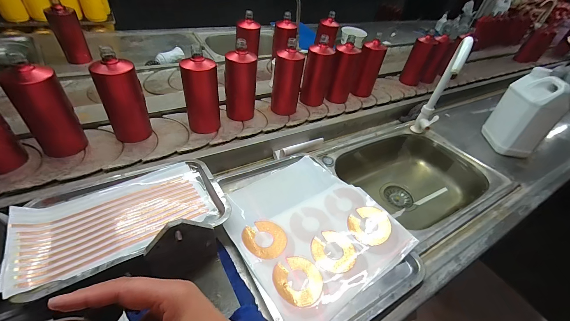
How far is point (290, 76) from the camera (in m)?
0.725
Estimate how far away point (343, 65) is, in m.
0.825
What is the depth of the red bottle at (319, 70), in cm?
81.8
